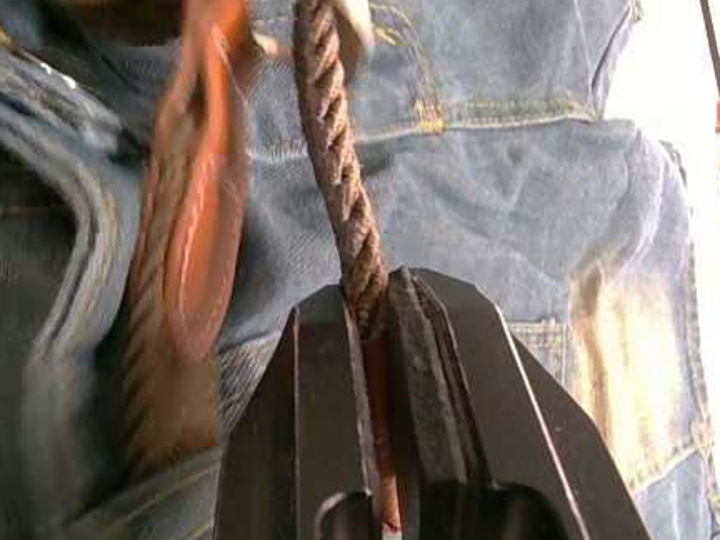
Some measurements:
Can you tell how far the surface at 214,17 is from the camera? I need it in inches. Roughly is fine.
I'd estimate 4 in.
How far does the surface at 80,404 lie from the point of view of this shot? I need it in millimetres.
The camera is 95 mm from the surface at 80,404.
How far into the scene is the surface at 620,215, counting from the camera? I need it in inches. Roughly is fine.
Estimated at 12 in.
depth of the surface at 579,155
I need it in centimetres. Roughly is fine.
Approximately 29 cm.
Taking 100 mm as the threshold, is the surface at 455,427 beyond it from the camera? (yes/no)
no
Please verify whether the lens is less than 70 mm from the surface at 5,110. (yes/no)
no
